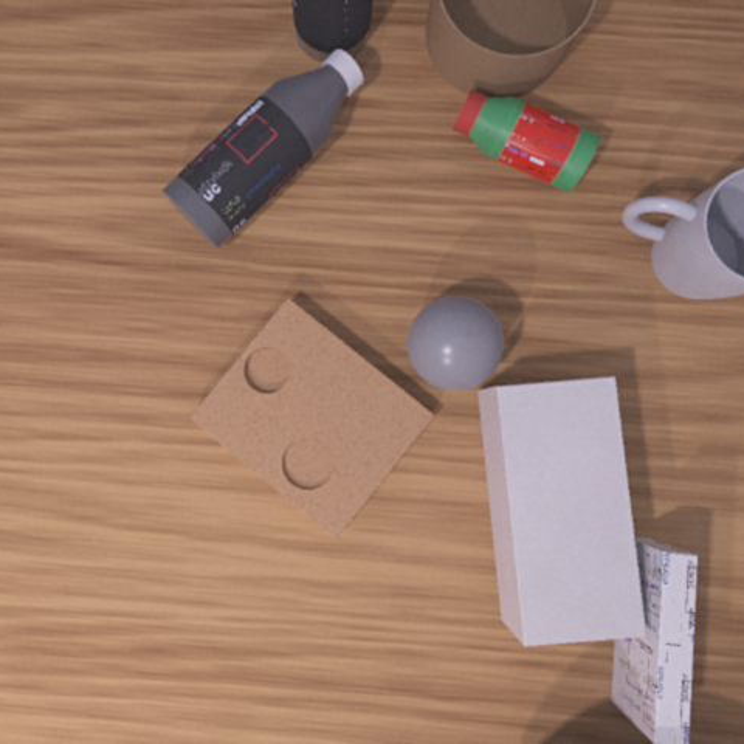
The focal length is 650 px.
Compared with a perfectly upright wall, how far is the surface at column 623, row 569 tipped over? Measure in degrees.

90

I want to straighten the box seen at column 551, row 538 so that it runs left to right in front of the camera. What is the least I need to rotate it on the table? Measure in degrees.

85

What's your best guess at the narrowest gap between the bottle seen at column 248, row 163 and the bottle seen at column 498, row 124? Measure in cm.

7.5

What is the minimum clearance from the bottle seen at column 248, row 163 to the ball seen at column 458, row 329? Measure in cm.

13.7

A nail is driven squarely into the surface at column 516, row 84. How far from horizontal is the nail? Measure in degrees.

1

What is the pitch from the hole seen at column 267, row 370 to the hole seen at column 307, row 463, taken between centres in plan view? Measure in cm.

7.4

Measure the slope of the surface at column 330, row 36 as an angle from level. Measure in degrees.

90

